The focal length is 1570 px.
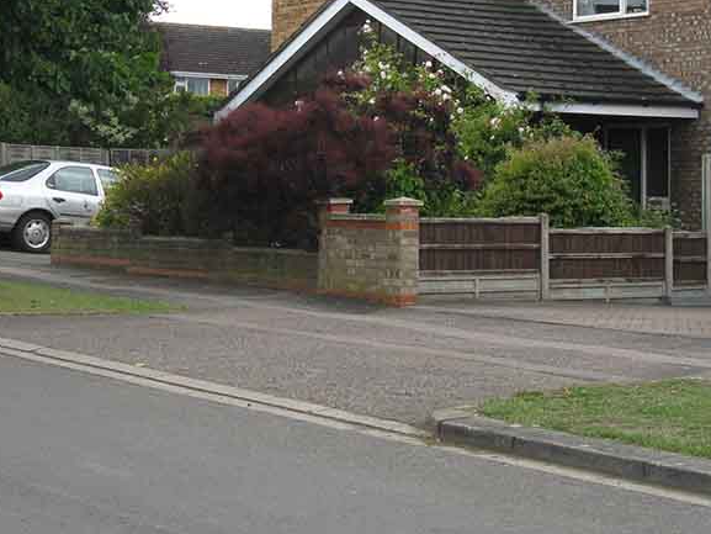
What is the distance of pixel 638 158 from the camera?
2575 centimetres

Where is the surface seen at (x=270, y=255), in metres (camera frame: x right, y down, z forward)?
(-1.06, -0.14, 19.65)

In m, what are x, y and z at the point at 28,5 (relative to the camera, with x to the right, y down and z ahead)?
(-3.48, -2.78, 16.60)

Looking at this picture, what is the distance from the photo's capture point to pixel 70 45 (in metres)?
17.4

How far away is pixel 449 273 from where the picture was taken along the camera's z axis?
710 inches

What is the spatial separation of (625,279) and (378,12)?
7.10 metres

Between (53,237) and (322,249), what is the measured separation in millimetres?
6658

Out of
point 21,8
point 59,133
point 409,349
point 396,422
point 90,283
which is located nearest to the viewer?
point 396,422

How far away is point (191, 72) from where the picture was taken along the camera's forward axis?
7160cm

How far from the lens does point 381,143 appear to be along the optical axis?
18.3m

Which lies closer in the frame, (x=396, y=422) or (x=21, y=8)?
(x=396, y=422)

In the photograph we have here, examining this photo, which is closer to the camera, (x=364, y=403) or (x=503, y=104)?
(x=364, y=403)

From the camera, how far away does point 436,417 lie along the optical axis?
997cm

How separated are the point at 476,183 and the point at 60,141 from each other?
670 inches

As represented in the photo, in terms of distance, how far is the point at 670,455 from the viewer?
8.58m

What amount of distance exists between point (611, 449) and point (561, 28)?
61.9 feet

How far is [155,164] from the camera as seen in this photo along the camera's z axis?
23015 millimetres

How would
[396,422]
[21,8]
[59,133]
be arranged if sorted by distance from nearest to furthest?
[396,422], [21,8], [59,133]

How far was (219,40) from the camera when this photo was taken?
76.5 metres

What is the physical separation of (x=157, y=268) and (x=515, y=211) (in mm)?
5346

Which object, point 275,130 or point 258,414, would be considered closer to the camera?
point 258,414

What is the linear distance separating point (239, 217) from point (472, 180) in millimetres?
3006

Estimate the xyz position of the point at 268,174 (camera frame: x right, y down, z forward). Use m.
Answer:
(-1.06, -1.12, 18.92)
